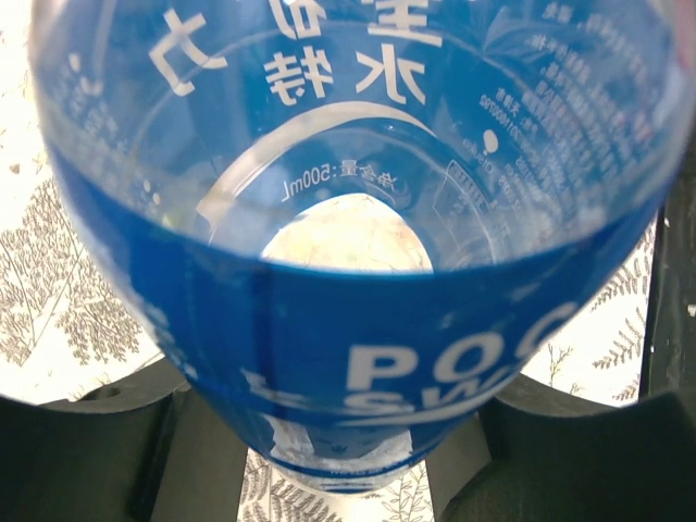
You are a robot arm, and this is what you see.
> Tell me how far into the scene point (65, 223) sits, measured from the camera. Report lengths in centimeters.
approx. 20.6 cm
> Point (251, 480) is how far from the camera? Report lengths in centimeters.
approx. 19.7 cm
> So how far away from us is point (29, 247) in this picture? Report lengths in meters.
approx. 0.202 m
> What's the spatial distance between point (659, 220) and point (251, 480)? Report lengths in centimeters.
approx. 26.6 cm
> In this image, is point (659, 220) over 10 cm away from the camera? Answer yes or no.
yes
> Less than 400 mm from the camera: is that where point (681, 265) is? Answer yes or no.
yes
